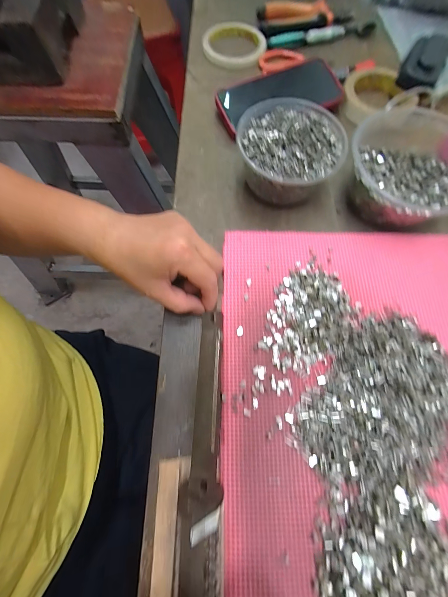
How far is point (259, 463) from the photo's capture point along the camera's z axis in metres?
0.213

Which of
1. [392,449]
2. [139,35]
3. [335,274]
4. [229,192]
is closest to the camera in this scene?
[392,449]

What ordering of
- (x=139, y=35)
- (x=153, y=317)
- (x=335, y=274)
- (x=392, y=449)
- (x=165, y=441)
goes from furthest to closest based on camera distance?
(x=153, y=317) > (x=139, y=35) > (x=335, y=274) > (x=165, y=441) > (x=392, y=449)

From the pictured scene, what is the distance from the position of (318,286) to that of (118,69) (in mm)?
523

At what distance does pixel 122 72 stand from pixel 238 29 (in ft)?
0.669

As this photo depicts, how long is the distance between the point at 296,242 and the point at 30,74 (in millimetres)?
506

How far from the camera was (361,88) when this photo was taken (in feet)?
1.232

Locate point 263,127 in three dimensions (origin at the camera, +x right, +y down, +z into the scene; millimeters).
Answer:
(42, -185, 278)

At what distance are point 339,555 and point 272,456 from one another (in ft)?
0.249

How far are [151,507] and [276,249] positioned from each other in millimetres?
263

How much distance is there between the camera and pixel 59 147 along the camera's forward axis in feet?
1.611

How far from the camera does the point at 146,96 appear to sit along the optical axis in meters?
0.619

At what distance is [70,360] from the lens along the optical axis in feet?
1.029

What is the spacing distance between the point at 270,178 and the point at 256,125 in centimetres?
7.3

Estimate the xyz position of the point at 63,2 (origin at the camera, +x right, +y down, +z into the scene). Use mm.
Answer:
(-274, -506, 440)

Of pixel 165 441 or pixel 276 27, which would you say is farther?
pixel 276 27

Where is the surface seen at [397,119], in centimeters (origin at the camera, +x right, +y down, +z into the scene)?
(23.8, -24.6, 35.5)

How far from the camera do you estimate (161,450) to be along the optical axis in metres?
0.227

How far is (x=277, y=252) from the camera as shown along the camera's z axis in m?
0.277

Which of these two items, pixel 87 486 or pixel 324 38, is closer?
pixel 87 486

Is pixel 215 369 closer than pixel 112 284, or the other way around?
pixel 215 369

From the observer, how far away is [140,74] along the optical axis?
0.587 m

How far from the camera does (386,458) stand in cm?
20.0
